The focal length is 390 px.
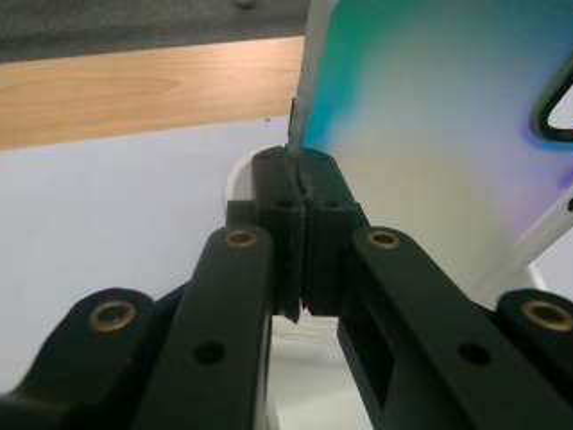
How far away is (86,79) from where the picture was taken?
282 millimetres

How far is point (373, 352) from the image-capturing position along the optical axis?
0.08 m

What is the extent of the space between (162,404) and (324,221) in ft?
0.17

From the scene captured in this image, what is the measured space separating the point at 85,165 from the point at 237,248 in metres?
0.19

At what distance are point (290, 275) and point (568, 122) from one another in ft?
1.02

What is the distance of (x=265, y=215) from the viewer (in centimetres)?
8.7

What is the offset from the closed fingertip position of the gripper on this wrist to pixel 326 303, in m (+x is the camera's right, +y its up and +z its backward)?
(0.011, -0.025, 0.018)

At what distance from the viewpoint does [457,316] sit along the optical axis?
61 millimetres

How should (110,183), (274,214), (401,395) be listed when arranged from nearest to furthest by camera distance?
1. (401,395)
2. (274,214)
3. (110,183)

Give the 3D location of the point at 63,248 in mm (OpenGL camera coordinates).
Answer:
(-120, -18, -202)

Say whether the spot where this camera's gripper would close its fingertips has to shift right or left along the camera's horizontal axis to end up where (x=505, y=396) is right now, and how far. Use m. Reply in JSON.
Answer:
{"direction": "right", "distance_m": 0.028}

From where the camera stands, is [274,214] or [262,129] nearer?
[274,214]

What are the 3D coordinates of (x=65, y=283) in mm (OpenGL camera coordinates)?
(-115, -36, -194)

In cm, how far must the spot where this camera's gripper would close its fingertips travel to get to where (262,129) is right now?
16.0

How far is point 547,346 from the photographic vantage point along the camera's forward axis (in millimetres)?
58

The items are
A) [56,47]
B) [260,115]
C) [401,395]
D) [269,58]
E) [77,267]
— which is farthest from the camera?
[56,47]

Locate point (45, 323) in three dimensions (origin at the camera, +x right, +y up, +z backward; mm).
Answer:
(-119, -54, -184)

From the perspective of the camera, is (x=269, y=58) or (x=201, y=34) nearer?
(x=269, y=58)

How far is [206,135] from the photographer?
0.819 feet

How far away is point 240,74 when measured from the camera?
30.6cm

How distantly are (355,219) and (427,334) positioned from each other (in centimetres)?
3.4

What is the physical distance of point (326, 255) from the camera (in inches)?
3.43

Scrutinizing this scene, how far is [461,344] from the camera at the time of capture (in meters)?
0.06

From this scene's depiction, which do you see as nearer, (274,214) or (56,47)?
(274,214)

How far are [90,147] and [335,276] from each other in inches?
8.01

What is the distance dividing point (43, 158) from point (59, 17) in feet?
4.10

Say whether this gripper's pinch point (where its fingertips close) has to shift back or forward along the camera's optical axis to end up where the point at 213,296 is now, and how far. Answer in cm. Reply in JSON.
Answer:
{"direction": "back", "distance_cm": 4.4}
